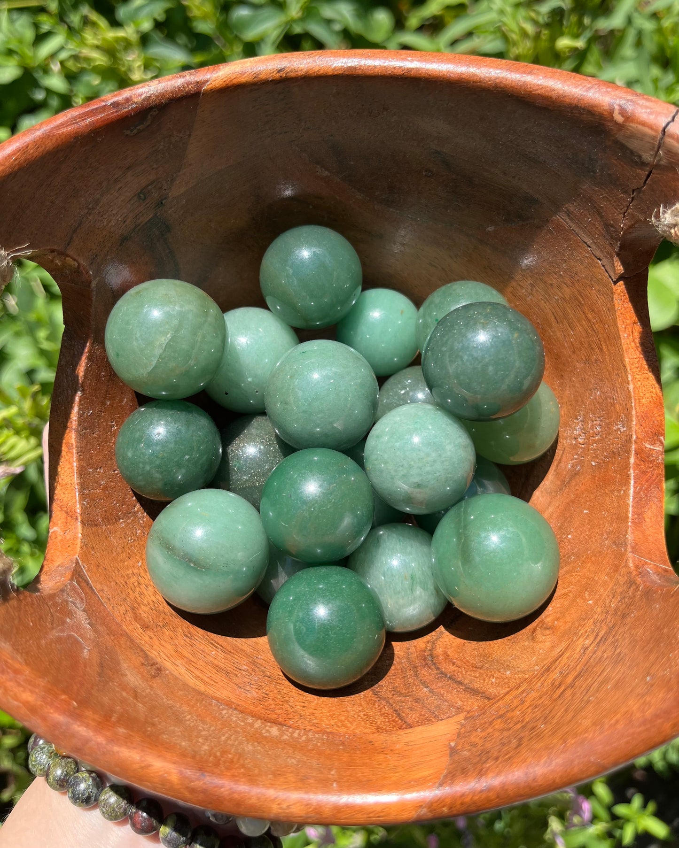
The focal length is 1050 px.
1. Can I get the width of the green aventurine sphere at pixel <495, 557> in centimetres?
3.1
